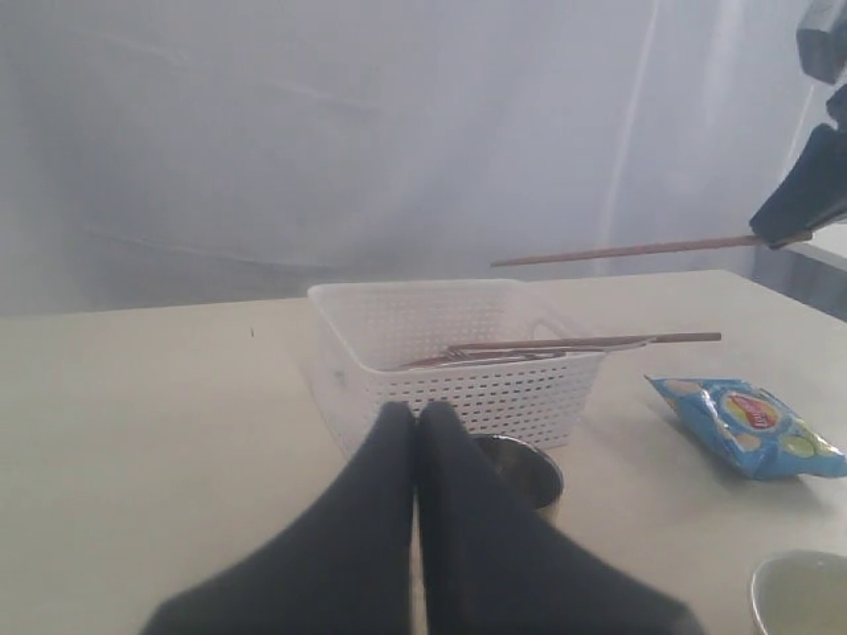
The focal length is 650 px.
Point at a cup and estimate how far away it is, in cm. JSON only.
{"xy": [527, 470], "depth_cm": 38.4}
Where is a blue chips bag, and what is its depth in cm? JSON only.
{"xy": [736, 417], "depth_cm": 54.3}
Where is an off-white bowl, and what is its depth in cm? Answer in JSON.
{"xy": [798, 588], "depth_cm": 37.1}
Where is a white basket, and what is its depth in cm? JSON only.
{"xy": [377, 327], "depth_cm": 60.6}
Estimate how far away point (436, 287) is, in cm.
61.1
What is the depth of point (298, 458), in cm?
47.1
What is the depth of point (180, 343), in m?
0.598
